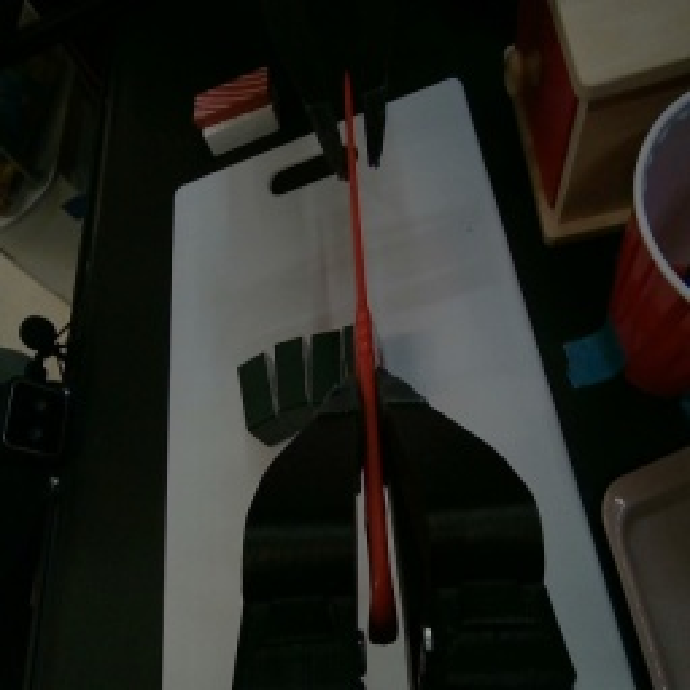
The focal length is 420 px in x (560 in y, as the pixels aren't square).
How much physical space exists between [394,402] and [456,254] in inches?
9.20

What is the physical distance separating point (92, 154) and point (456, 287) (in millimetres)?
434

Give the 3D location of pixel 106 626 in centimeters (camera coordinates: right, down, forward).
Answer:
(-17.2, 15.0, 29.7)

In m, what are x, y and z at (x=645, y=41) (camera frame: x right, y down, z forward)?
(0.154, -0.117, 0.215)

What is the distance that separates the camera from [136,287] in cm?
39.9

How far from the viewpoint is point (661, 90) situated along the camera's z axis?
0.22m

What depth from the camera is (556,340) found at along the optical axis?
284mm

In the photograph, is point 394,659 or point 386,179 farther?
point 386,179

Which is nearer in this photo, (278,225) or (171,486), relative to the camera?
(171,486)

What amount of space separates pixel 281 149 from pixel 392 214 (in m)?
0.13

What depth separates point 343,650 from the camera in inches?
2.62

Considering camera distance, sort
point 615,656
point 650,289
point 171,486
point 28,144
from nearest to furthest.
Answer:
1. point 650,289
2. point 615,656
3. point 171,486
4. point 28,144

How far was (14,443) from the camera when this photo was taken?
33.0 cm

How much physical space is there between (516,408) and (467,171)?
0.514 feet

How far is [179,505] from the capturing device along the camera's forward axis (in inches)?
12.33

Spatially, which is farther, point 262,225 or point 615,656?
point 262,225

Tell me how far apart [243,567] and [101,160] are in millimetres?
521

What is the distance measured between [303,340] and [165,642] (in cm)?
17.9

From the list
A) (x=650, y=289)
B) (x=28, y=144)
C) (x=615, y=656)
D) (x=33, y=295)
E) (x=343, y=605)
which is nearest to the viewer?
(x=343, y=605)

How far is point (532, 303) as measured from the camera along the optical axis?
29.7 centimetres

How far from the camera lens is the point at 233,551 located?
11.49 inches

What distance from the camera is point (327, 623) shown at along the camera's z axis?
69 mm

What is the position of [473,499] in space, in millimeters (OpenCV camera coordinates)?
(22, 20, 74)
